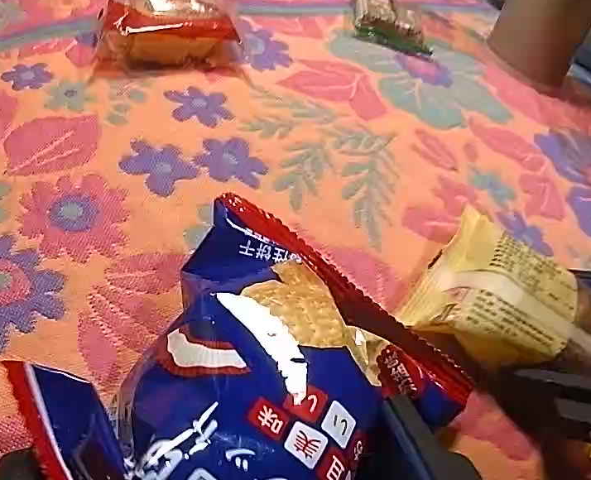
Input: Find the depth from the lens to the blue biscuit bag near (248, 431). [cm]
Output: 8.5 centimeters or so.
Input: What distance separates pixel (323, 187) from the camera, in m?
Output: Approximately 0.205 meters.
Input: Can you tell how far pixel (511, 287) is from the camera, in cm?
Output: Looks like 15.9 centimeters.
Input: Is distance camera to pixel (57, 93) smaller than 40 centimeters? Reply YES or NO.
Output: YES
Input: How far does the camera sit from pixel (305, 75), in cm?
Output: It's 26.5 centimeters away.
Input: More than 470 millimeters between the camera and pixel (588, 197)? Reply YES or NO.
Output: NO
